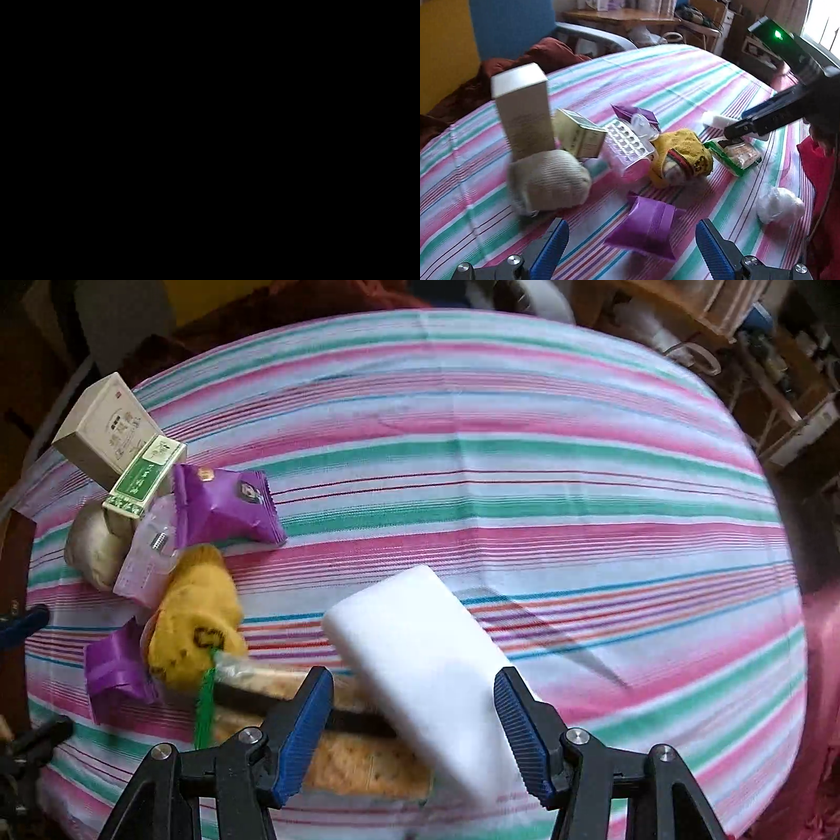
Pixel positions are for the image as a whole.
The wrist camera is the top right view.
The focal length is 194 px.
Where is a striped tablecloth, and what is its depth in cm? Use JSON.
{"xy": [664, 79], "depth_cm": 35.9}
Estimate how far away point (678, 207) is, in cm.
18.8
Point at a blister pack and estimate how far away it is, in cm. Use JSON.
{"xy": [626, 142], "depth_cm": 18.8}
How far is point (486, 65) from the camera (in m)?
0.422
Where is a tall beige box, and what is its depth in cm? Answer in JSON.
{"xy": [522, 111], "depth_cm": 14.9}
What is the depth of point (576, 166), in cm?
16.5
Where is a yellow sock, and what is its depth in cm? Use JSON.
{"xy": [683, 155], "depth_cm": 18.1}
